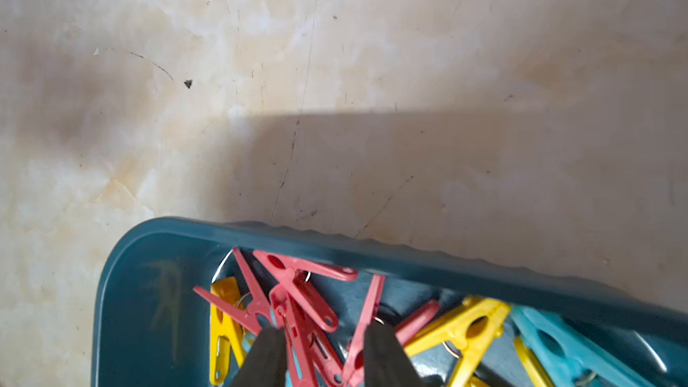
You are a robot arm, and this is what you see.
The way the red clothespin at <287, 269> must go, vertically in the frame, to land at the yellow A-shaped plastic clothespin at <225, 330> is down.
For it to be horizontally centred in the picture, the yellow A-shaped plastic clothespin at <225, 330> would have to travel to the right.
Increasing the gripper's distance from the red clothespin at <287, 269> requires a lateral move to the right.
